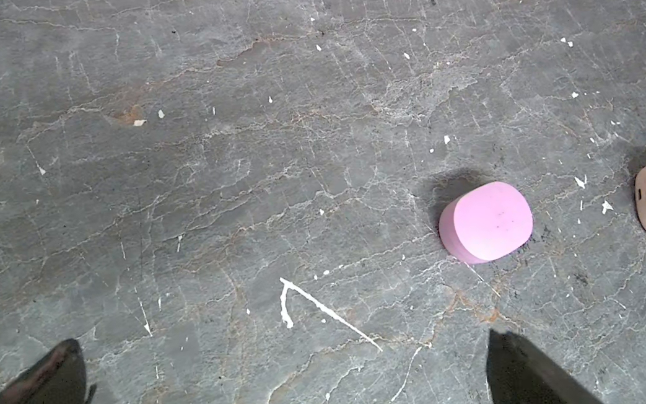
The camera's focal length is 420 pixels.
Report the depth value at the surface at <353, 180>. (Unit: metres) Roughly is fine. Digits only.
0.28
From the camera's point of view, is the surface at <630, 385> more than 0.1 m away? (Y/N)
Y.
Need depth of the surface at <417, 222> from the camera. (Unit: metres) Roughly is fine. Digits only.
0.29
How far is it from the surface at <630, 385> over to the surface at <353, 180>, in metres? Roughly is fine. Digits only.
0.22
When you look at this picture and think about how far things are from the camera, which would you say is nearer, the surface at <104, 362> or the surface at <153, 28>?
surface at <104, 362>
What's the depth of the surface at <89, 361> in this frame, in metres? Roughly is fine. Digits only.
0.22
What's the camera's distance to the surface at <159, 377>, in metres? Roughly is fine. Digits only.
0.22
